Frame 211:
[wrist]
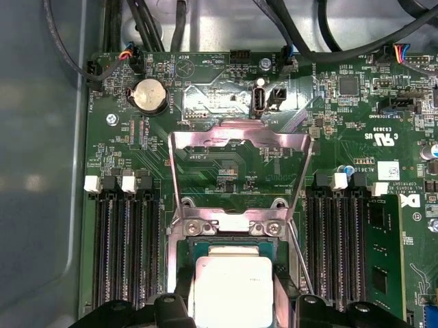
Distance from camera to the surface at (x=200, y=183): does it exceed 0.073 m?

yes

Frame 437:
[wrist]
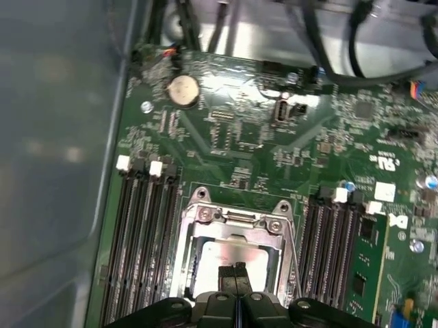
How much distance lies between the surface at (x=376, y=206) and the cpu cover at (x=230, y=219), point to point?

0.089 m

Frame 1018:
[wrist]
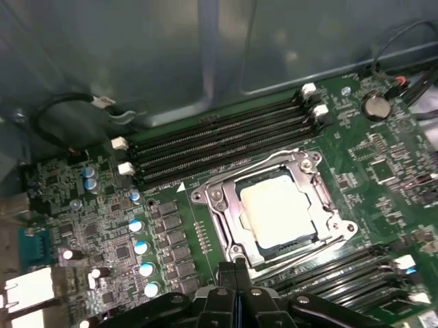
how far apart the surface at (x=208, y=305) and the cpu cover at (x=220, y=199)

0.094 m

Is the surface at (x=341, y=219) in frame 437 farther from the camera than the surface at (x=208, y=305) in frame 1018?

yes

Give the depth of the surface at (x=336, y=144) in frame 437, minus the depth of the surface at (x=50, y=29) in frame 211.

0.053 m

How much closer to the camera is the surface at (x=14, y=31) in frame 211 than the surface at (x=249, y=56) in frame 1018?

0.063 m

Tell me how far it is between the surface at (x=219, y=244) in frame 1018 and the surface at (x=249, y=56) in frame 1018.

0.125 m

